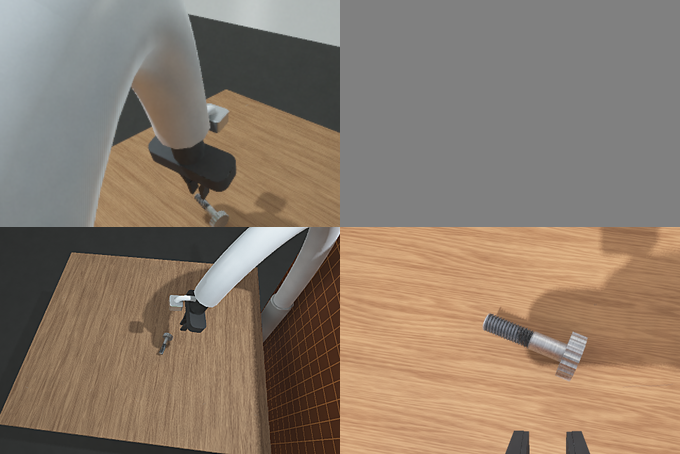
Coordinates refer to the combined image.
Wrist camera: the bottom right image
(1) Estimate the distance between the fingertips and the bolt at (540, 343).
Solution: 4.4 inches
